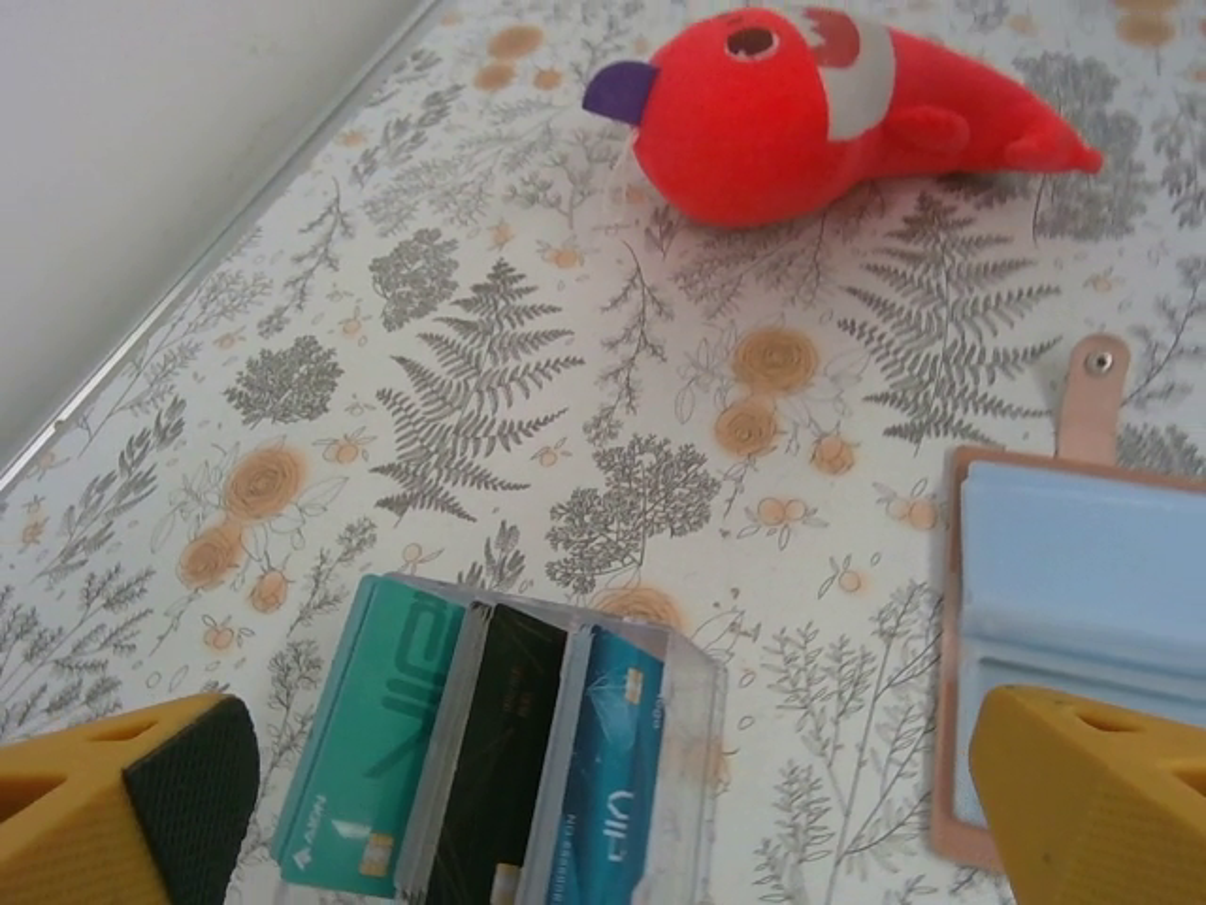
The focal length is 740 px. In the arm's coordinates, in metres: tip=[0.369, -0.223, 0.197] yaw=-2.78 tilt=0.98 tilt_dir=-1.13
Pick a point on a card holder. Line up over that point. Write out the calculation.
Card holder: at (1075, 557)
Where the gripper would land: (681, 830)
Gap right in the picture ≈ 0.154 m
Gap up in the picture ≈ 0.088 m
Picture right, in the arm's axes = (cos(yaw), sin(yaw)) = (cos(-2.78), sin(-2.78)) = (-0.935, -0.354)
Picture up, in the arm's axes = (-sin(yaw), cos(yaw)) = (0.354, -0.935)
Move = gap right × picture right + gap up × picture up = 0.154 × (-0.935, -0.354) + 0.088 × (0.354, -0.935) = (-0.113, -0.137) m
Target = tip + move = (0.369, -0.223) + (-0.113, -0.137) = (0.256, -0.360) m
Distance to move = √((-0.113)² + (-0.137)²) = 0.178 m
Lined up before the move (within 0.02 m)? 0.178 ≥ 0.02, so no
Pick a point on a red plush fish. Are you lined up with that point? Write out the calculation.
Red plush fish: at (764, 112)
Where the gripper would land: (681, 830)
Gap right in the picture ≈ 0.058 m
Gap up in the picture ≈ 0.269 m
Picture right, in the arm's axes = (cos(yaw), sin(yaw)) = (cos(-2.78), sin(-2.78)) = (-0.935, -0.354)
Picture up, in the arm's axes = (-sin(yaw), cos(yaw)) = (0.354, -0.935)
Move = gap right × picture right + gap up × picture up = 0.058 × (-0.935, -0.354) + 0.269 × (0.354, -0.935) = (0.041, -0.272) m
Target = tip + move = (0.369, -0.223) + (0.041, -0.272) = (0.410, -0.495) m
Distance to move = √(0.041² + (-0.272)²) = 0.275 m
Lined up (within 0.02 m)? 0.275 ≥ 0.02, so no
